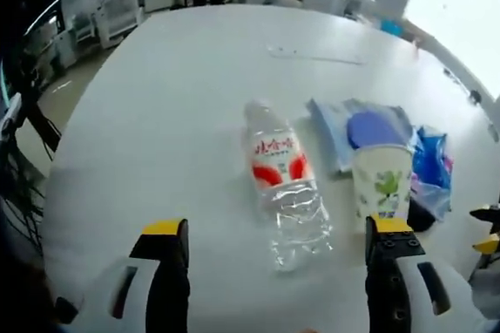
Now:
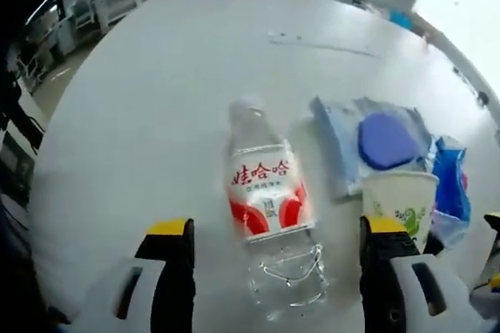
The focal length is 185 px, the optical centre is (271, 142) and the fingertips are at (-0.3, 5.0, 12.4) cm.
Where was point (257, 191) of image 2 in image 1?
[272, 157]
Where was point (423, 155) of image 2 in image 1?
[405, 142]
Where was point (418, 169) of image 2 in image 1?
[395, 144]
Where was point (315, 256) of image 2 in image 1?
[318, 217]
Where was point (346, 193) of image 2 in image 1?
[338, 169]
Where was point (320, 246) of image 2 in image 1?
[322, 208]
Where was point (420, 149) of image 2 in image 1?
[404, 139]
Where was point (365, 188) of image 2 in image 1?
[353, 165]
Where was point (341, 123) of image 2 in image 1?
[332, 120]
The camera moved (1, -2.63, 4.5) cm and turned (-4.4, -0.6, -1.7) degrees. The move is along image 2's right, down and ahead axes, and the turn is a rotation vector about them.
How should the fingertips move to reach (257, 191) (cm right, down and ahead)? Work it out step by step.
Same point in image 1: (272, 157)
Lens distortion: small
Without the rotation = (272, 157) rotated by (4.4, 0.6, 1.7) degrees = (274, 143)
Disparity in y = 143 - 191 = -48 px
Pixels from centre = 143 - 142 = 1 px
Depth = (focal length × move down - pixels from centre × move ahead) / disparity = (185 × (-2.63) - 1 × 4.5) / (-48) = (-486.55 - 4.5) / (-48) = -491.05 / (-48) = 10.2 cm
Right of the camera = (x - centre x) × depth / focal length = (257 - 271) × 10.2 / 185 = -0.8 cm
Down from the camera = (y - centre y) × depth / focal length = (191 - 142) × 10.2 / 185 = 2.7 cm
From the fingertips = (right, down, depth) - fingertips = (-0.8, 2.7, 10.2) - (-0.3, 5.0, 12.4) = (-0.5, -2.3, -2.2) cm
Between the fingers? no
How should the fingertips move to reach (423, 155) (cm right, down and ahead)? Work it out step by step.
Same point in image 1: (405, 142)
Lens distortion: too large to triangulate
Depth by eye ≈ 20.5 cm
Right of the camera ≈ 22.5 cm
Down from the camera ≈ 2.0 cm
From the fingertips = (right, down, depth) - fingertips = (22.5, 2.0, 20.5) - (-0.3, 5.0, 12.4) = (22.8, -3.0, 8.1) cm
Between the fingers? no
